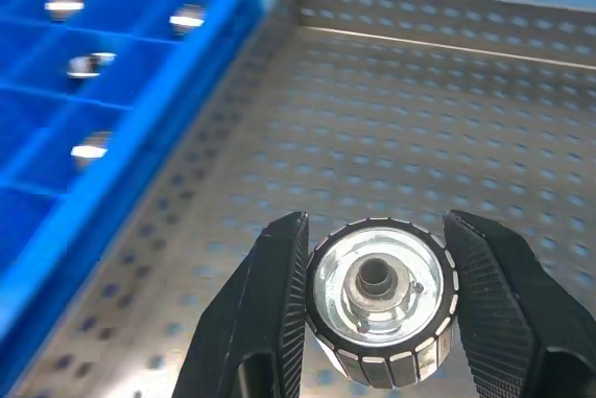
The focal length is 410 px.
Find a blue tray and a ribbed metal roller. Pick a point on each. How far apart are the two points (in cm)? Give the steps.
Blue tray: pixel (61, 211), depth ≈ 18.5 cm
Ribbed metal roller: pixel (381, 277), depth ≈ 8.6 cm
Difference across the image ≈ 13.2 cm
Depth difference = 18.5 − 8.6 = 9.9 cm
Total distance = √(difference across the image² + depth difference²) = √(13.2² + 9.9²) = 16.5 cm
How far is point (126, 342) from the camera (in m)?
0.194
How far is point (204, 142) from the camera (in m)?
0.251
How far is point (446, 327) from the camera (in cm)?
8.1
